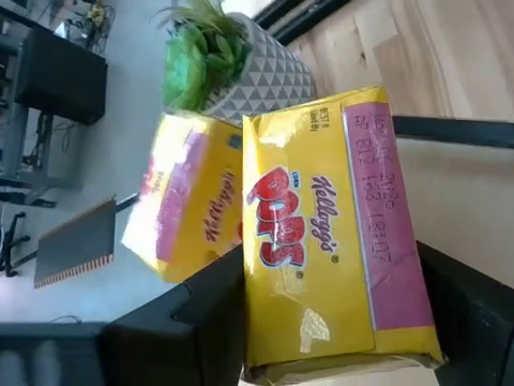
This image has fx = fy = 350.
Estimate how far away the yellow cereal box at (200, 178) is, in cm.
14.2
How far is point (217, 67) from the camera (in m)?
0.369
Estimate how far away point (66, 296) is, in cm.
267.5
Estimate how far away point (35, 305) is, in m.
3.006
